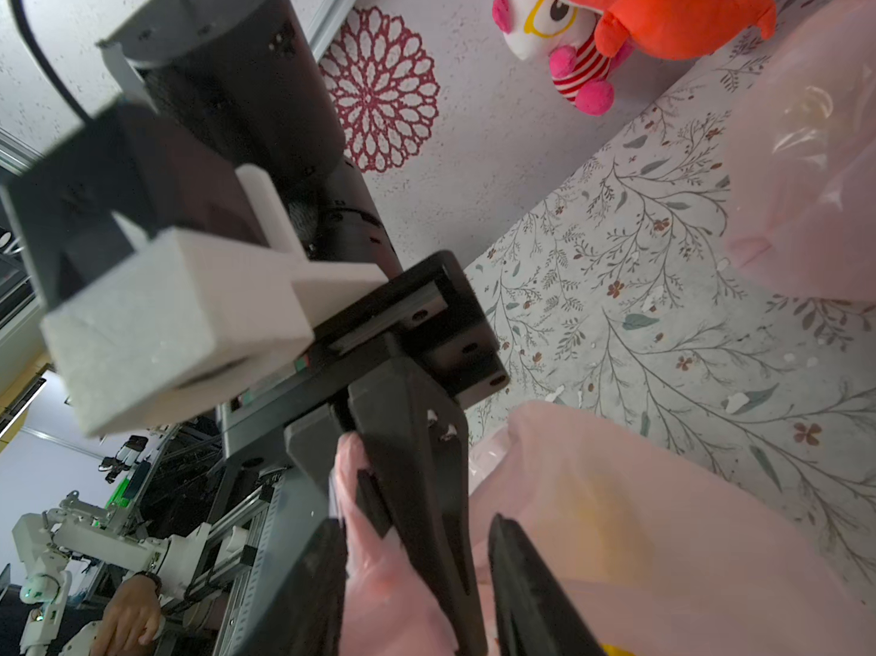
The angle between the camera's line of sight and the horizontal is 29°.
